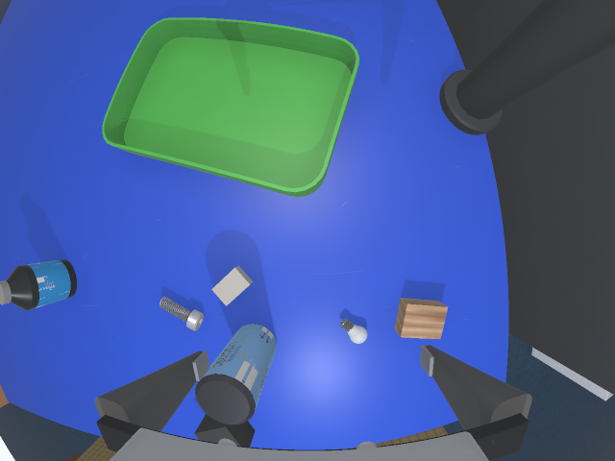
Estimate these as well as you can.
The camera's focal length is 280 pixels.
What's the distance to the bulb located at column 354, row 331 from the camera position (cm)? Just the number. 30.6
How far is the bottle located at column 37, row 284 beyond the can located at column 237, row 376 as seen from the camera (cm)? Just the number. 5.6
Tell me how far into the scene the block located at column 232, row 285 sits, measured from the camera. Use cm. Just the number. 31.4
